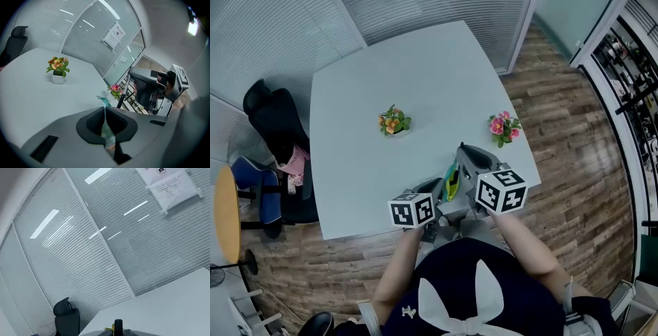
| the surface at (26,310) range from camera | 166 cm |
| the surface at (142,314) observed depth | 57 cm |
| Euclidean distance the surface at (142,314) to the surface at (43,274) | 127 cm |
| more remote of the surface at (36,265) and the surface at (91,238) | the surface at (36,265) |
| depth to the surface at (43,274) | 137 cm |
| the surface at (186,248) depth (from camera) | 76 cm |
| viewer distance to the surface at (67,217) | 115 cm |
